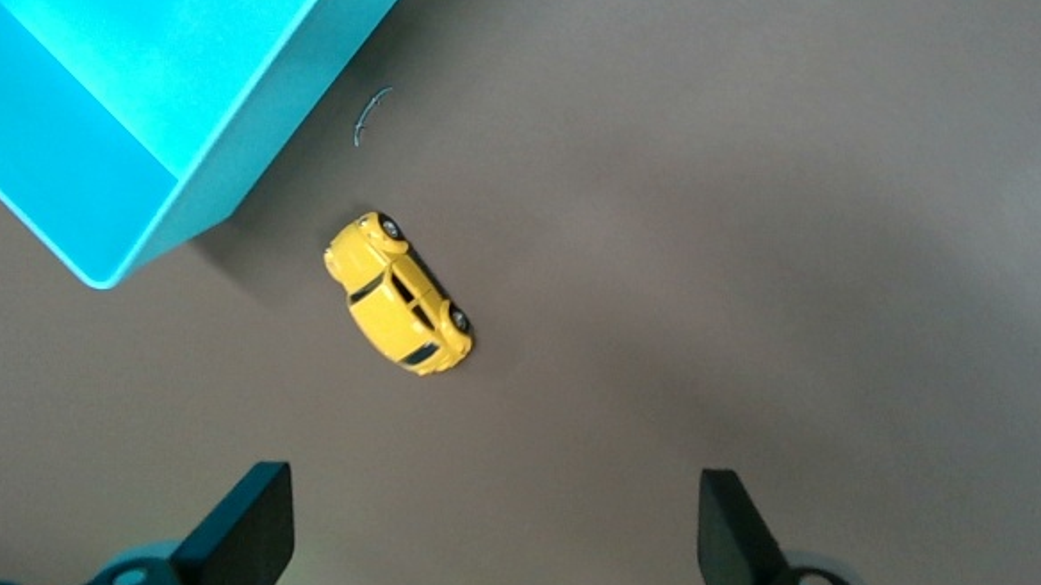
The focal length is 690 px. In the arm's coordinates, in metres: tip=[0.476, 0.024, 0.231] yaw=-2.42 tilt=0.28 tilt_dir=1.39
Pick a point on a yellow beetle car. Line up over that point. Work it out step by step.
Yellow beetle car: at (396, 296)
Going straight down, the gripper lands at: (615, 246)
Offset right in the picture ≈ -0.120 m
Offset up in the picture ≈ -0.026 m
Picture right, in the arm's axes = (cos(yaw), sin(yaw)) = (cos(-2.42), sin(-2.42)) = (-0.751, -0.661)
Picture up, in the arm's axes = (-sin(yaw), cos(yaw)) = (0.661, -0.751)
Move = offset right × picture right + offset up × picture up = -0.120 × (-0.751, -0.661) + (-0.026) × (0.661, -0.751) = (0.073, 0.099) m
New position = tip + move = (0.476, 0.024) + (0.073, 0.099) = (0.549, 0.123) m
Length of the move = √(0.073² + 0.099²) = 0.123 m
Lined up already (within 0.02 m)? 0.123 ≥ 0.02, so no
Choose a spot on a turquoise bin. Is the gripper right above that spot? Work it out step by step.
Turquoise bin: at (305, 77)
Going straight down, the gripper lands at: (615, 246)
Offset right in the picture ≈ -0.155 m
Offset up in the picture ≈ 0.096 m
Picture right, in the arm's axes = (cos(yaw), sin(yaw)) = (cos(-2.42), sin(-2.42)) = (-0.751, -0.661)
Picture up, in the arm's axes = (-sin(yaw), cos(yaw)) = (0.661, -0.751)
Move = offset right × picture right + offset up × picture up = -0.155 × (-0.751, -0.661) + 0.096 × (0.661, -0.751) = (0.180, 0.030) m
New position = tip + move = (0.476, 0.024) + (0.180, 0.030) = (0.656, 0.054) m
Length of the move = √(0.180² + 0.030²) = 0.182 m
Lined up (within 0.02 m)? 0.182 ≥ 0.02, so no
